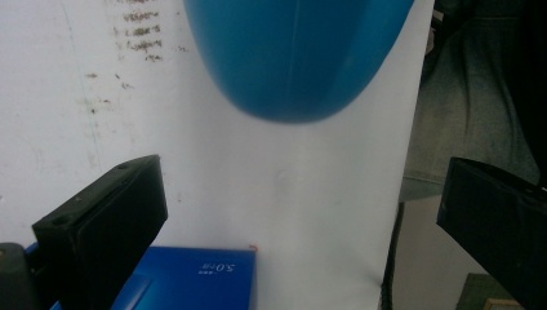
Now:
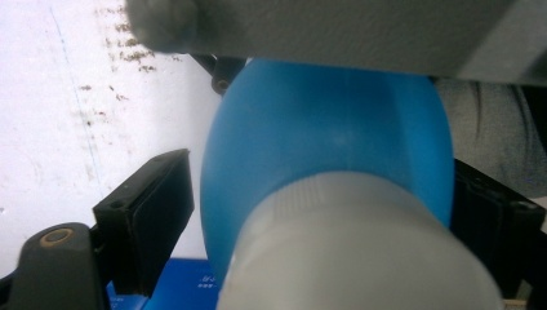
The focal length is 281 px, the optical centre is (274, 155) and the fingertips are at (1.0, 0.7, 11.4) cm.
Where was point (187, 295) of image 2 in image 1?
[187, 282]
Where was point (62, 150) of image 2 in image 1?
[65, 137]
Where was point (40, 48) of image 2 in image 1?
[47, 35]
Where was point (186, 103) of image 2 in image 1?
[190, 93]
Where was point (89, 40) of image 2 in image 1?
[97, 29]
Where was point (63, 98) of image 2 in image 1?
[68, 86]
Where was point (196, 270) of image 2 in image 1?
[195, 259]
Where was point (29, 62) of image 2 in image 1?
[35, 49]
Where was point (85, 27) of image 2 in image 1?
[94, 16]
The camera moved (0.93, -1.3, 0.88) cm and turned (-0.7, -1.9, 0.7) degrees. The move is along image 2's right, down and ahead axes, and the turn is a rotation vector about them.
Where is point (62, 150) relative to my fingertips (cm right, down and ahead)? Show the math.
Match in image 1: (65, 137)
Lens distortion: small
Corrected for the turn = (65, 137) rotated by (0.7, 1.9, -0.7) degrees = (79, 136)
Shift in x = 79 - 62 = 17 px
Pixels from centre = 79 - 274 = -195 px
Depth = (focal length × move right - pixels from centre × move ahead) / shift = (281 × 0.93 - (-195) × 0.88) / 17 = (261.33 - (-171.6)) / 17 = 432.93 / 17 = 25.5 cm
Right of the camera ≈ -19.4 cm
Down from the camera ≈ -0.4 cm
From the fingertips = (right, down, depth) - fingertips = (-19.4, -0.4, 25.5) - (1.0, 0.7, 11.4) = (-20.4, -1.1, 14.1) cm
If I closed now, would that point be between the fingertips? no
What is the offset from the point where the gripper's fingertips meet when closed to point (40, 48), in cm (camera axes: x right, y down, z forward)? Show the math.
Match in image 1: (47, 35)
Lens distortion: small
Corrected for the turn = (47, 35) rotated by (0.7, 1.9, -0.7) degrees = (59, 37)
Shift in x = 59 - 40 = 19 px
Pixels from centre = 59 - 274 = -215 px
Depth = (focal length × move right - pixels from centre × move ahead) / shift = (281 × 0.93 - (-215) × 0.88) / 19 = (261.33 - (-189.2)) / 19 = 450.53 / 19 = 23.7 cm
Right of the camera ≈ -19.9 cm
Down from the camera ≈ -9.1 cm
From the fingertips = (right, down, depth) - fingertips = (-19.9, -9.1, 23.7) - (1.0, 0.7, 11.4) = (-20.9, -9.8, 12.3) cm
If I closed now, would that point be between the fingertips? no
